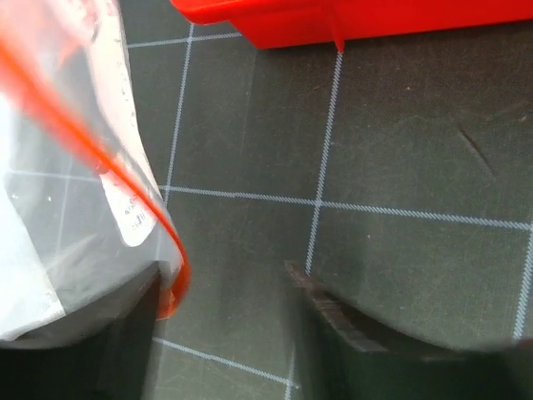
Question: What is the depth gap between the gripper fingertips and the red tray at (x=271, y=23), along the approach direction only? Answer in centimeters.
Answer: 12.8 cm in the pointing direction.

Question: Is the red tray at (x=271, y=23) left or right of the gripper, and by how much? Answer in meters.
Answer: Probably 0.024 m right.

